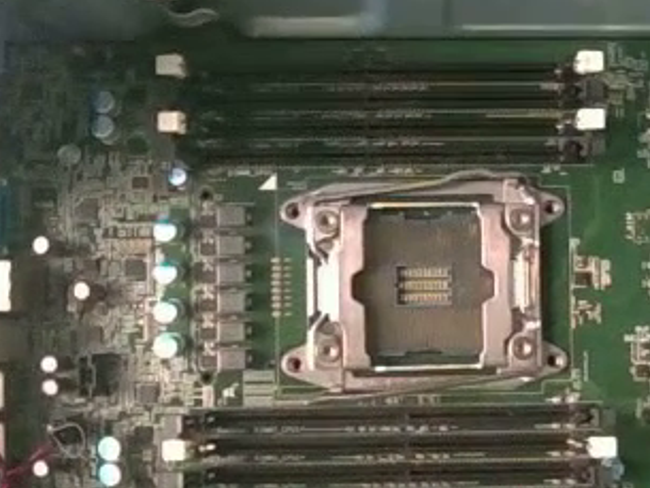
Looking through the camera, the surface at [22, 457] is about 317 mm away.
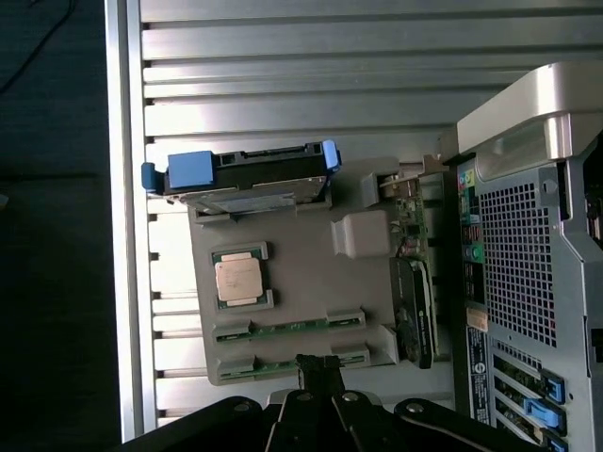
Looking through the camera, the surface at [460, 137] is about 325 mm away.
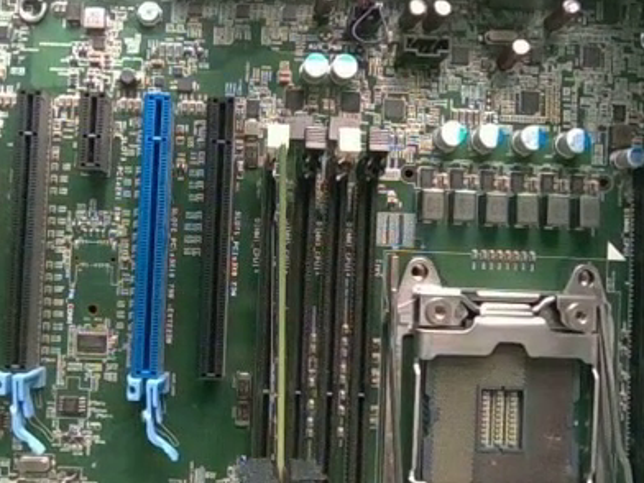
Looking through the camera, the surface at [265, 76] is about 216 mm away.
